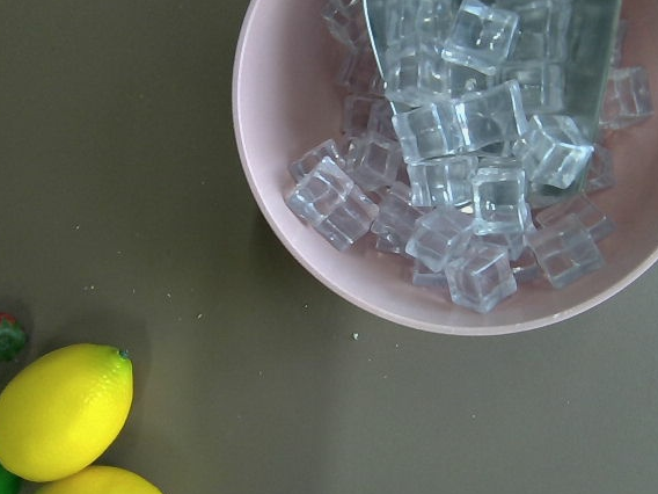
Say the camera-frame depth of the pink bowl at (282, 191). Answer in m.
0.255

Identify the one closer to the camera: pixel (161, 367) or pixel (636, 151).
pixel (636, 151)

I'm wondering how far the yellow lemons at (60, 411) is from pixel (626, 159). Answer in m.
0.321

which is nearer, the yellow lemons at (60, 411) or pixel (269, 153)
pixel (269, 153)

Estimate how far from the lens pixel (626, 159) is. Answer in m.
0.262

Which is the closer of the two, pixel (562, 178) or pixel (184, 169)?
pixel (562, 178)

